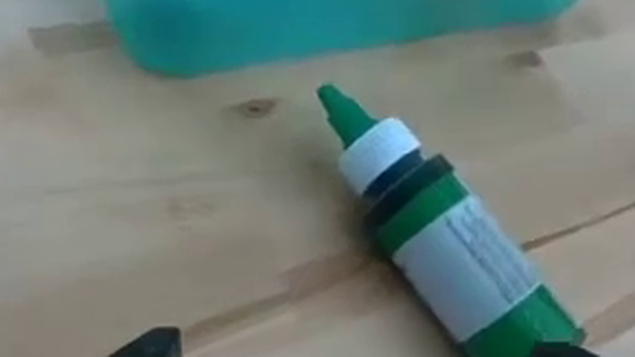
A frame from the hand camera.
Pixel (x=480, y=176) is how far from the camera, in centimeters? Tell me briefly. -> The camera is separated from pixel (x=480, y=176) by 28.9 centimeters.
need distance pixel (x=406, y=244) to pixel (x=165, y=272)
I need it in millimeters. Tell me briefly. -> A string stretched from pixel (x=406, y=244) to pixel (x=165, y=272) would measure 76 millimeters.
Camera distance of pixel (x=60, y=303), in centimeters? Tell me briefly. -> The estimated depth of pixel (x=60, y=303) from the camera is 19.5 centimeters.
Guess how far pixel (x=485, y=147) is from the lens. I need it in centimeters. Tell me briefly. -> Looking through the camera, pixel (x=485, y=147) is about 29.9 centimeters away.
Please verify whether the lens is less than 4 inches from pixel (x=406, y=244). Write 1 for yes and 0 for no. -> 0
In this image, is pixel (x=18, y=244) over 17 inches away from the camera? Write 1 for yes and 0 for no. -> 0
